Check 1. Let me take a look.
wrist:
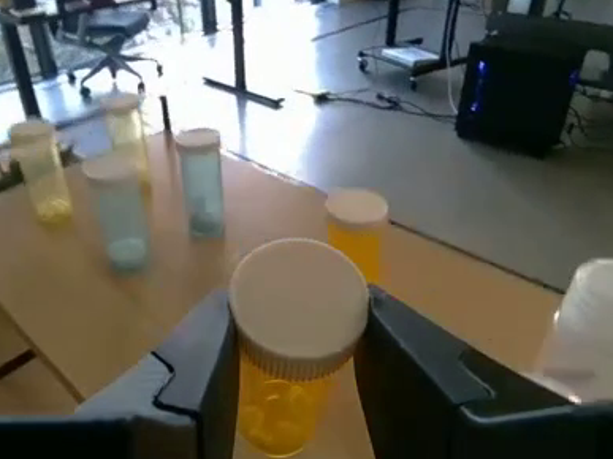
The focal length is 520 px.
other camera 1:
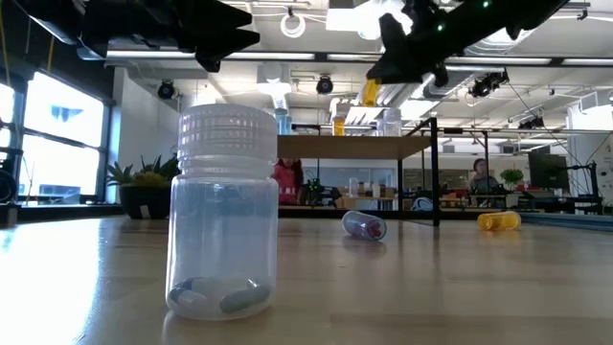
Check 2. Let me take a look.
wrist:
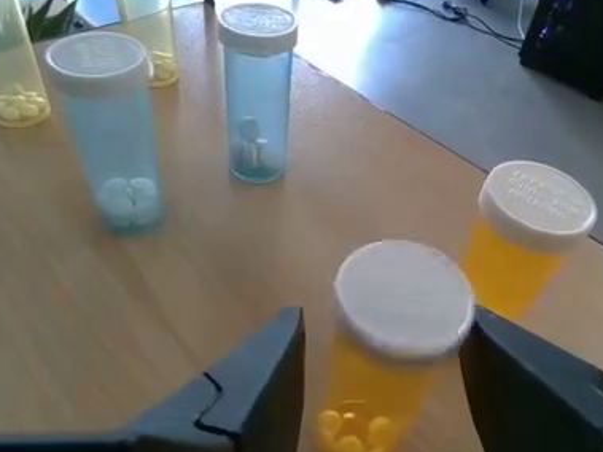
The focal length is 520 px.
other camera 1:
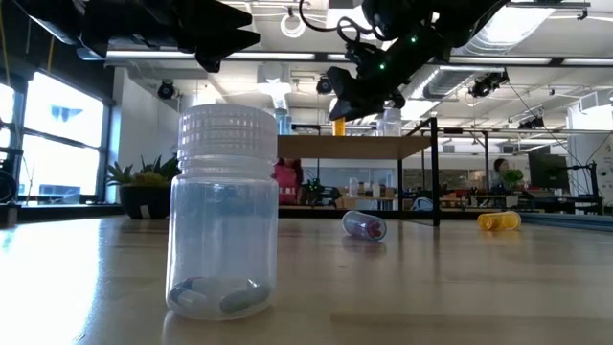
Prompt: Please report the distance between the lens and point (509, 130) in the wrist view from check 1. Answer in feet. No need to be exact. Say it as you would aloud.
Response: eight feet

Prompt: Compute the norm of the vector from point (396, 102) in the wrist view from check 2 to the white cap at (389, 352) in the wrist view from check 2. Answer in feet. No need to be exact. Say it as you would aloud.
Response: seven feet

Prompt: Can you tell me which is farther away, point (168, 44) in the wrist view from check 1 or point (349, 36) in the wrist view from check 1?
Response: point (349, 36) in the wrist view from check 1

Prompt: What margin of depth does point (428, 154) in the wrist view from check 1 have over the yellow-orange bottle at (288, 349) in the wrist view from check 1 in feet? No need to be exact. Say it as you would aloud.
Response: eight feet

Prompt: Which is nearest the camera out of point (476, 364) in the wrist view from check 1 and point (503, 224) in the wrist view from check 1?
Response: point (476, 364) in the wrist view from check 1

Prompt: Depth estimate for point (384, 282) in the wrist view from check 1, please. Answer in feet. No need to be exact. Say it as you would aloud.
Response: one foot

